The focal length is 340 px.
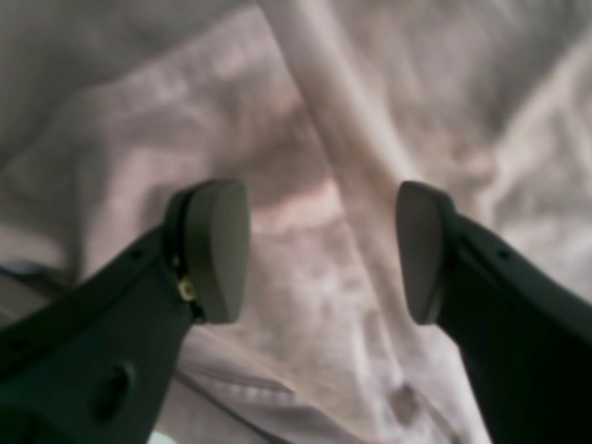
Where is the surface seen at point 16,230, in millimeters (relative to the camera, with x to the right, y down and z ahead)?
(-131, 4, 168)

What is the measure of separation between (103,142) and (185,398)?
0.439ft

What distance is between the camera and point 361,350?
0.167 meters

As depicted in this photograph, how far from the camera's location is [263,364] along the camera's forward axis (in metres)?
0.174

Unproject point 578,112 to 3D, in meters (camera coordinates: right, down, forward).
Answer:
(0.124, -0.048, 0.138)

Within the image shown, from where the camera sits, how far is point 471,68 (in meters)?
0.139

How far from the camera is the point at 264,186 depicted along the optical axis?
15.6 cm

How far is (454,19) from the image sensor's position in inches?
5.32

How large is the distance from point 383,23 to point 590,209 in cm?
12.6

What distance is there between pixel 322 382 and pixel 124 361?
0.127 meters

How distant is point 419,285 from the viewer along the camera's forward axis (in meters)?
0.090

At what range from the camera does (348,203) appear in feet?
0.507

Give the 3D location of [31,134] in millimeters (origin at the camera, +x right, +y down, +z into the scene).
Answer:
(-120, -40, 163)

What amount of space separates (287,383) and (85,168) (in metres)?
0.142

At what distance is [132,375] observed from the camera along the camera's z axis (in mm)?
71

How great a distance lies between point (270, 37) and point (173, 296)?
0.375ft

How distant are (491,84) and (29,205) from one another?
0.710 feet

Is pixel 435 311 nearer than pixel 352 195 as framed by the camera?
Yes

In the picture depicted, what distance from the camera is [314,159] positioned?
0.501 ft

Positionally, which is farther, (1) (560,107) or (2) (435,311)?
(1) (560,107)

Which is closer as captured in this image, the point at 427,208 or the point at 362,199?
the point at 427,208
